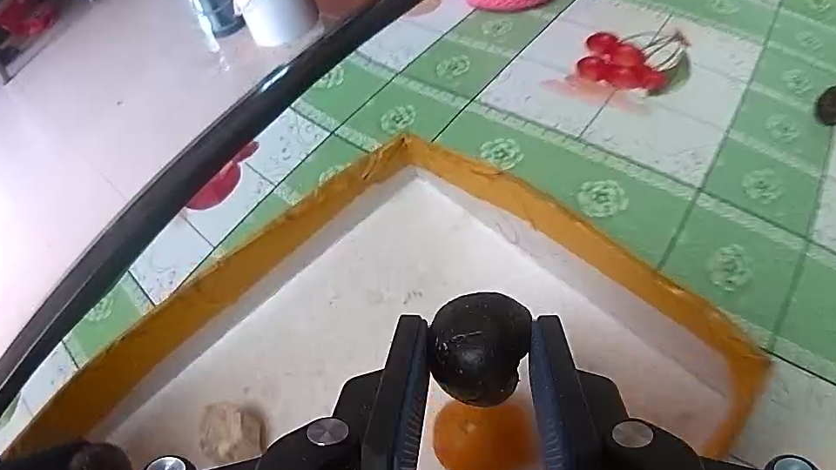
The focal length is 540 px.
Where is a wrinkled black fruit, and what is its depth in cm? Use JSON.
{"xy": [478, 336], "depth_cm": 11.4}
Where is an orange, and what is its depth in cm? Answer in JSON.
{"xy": [478, 442], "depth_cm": 15.7}
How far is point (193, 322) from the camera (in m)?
0.21
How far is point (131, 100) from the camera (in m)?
1.80
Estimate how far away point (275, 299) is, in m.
0.23
